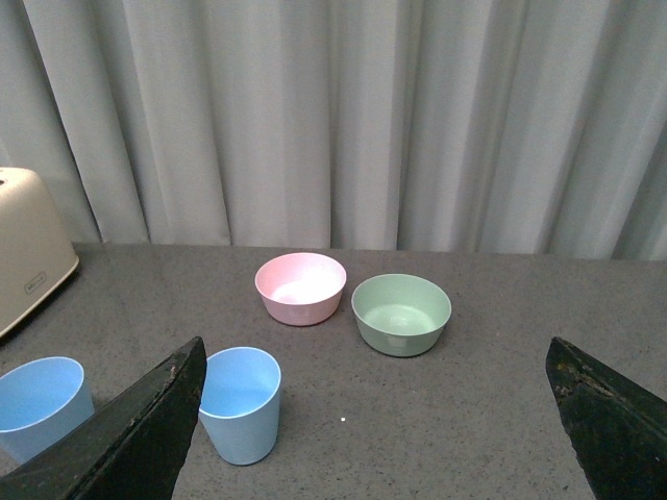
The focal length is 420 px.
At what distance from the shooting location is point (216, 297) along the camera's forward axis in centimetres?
58.8

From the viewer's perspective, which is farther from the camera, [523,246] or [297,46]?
[523,246]

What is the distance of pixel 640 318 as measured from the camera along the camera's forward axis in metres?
0.55

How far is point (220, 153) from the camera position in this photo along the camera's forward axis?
649mm

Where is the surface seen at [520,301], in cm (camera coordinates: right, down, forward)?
(26.1, 6.5, 57.9)

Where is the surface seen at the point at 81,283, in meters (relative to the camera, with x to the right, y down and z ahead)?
(-0.380, 0.043, 0.620)

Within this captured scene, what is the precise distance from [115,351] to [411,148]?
0.50 meters

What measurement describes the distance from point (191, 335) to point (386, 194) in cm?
35.4

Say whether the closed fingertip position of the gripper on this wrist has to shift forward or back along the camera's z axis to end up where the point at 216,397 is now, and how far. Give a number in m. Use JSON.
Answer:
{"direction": "forward", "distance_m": 0.286}

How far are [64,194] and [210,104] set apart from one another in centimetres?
29.6

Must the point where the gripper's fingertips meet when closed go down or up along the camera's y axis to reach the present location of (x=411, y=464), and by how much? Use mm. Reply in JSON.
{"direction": "down", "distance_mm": 165}

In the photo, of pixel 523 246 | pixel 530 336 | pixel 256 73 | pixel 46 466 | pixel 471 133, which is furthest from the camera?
pixel 523 246

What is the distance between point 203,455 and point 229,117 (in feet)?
1.50

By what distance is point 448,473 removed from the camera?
36.2cm

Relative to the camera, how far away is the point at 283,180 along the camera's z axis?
0.65 meters

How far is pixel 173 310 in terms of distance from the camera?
22.18 inches

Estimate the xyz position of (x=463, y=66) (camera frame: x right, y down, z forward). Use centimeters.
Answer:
(17.7, -26.0, 56.7)

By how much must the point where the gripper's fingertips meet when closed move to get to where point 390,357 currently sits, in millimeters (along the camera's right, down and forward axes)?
(58, 97, 383)

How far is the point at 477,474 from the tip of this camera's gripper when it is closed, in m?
0.33

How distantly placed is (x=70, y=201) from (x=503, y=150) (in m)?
0.71

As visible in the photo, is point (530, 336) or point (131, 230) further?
point (131, 230)

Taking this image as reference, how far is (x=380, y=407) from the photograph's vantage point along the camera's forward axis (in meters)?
0.42

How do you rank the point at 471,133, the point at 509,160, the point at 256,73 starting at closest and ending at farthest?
the point at 256,73, the point at 471,133, the point at 509,160

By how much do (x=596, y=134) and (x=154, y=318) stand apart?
0.70m

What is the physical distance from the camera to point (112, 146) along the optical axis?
618 mm

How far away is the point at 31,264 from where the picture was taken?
21.18 inches
